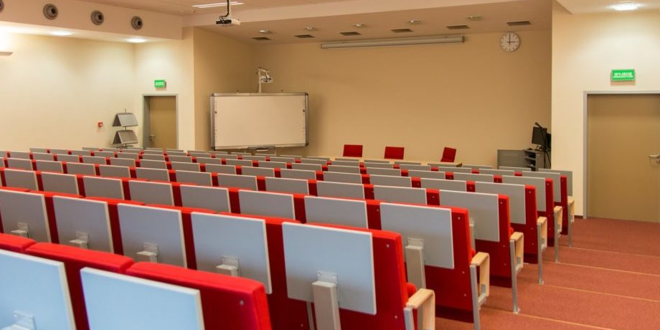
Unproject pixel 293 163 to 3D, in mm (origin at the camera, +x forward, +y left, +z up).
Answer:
(8670, 535, 27)

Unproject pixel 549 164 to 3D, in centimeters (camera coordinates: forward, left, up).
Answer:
(1154, -432, 1)

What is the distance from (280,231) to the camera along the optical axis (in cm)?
305

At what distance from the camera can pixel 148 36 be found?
13145mm

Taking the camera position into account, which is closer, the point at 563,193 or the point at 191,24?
the point at 563,193

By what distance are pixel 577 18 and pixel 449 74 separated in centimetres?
444

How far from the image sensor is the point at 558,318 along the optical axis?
14.8ft

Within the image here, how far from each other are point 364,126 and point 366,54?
184 cm

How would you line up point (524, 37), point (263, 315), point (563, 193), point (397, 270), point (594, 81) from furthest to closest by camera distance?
point (524, 37) > point (594, 81) > point (563, 193) > point (397, 270) > point (263, 315)

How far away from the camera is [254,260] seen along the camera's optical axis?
2.92 meters

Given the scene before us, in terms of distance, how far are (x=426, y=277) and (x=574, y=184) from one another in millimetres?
7179

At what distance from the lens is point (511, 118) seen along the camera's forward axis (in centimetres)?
1330

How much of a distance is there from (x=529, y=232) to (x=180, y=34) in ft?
34.9

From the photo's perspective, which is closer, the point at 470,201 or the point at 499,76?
the point at 470,201

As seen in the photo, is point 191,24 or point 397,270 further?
point 191,24

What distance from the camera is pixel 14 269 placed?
2148 mm

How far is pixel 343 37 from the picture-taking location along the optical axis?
14666 millimetres

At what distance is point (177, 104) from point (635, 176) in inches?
389

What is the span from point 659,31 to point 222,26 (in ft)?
29.0

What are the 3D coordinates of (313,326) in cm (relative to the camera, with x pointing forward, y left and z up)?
(307, 9, -84)

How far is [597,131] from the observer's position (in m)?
10.0

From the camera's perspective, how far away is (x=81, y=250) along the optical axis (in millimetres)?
2340

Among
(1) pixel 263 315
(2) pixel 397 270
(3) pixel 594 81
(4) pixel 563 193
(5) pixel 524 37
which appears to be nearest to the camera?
(1) pixel 263 315
